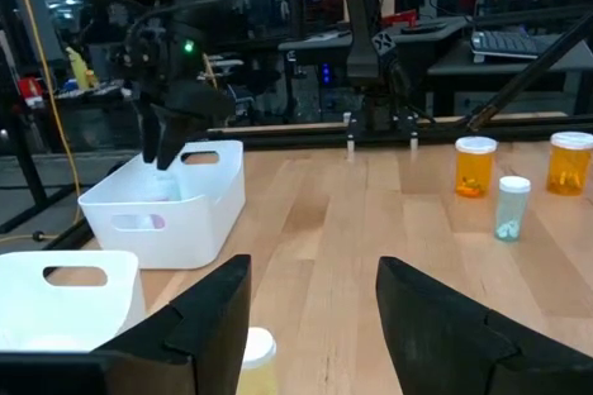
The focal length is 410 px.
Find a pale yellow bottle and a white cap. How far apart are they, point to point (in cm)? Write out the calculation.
Pale yellow bottle: pixel (257, 390), depth ≈ 25.3 cm
White cap: pixel (260, 344), depth ≈ 24.4 cm
Gap across the image ≈ 3.2 cm
Depth gap = 25.3 - 24.4 = 0.9 cm
Distance = √(gap across the image² + depth gap²) = √(3.2² + 0.9²) = 3.3 cm
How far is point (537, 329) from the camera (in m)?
0.311
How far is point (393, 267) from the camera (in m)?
0.096
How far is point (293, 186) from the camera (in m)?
0.615
